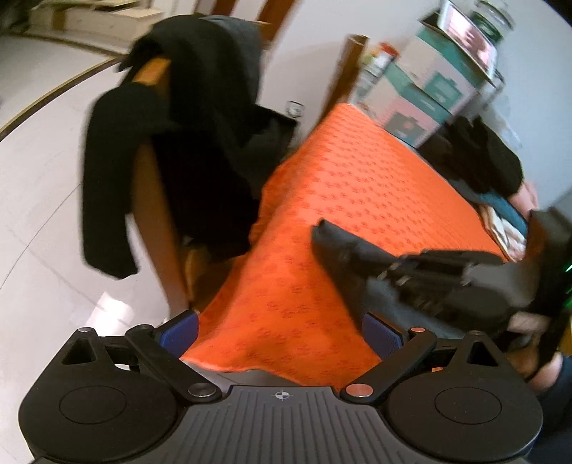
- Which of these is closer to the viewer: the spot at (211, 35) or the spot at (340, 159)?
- the spot at (211, 35)
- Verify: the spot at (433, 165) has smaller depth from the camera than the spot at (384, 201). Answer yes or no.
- no
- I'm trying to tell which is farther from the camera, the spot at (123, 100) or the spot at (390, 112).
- the spot at (390, 112)
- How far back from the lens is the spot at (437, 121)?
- 22.1 inches
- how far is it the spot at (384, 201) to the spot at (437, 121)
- 14.2 inches
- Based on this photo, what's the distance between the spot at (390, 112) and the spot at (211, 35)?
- 18.7 inches
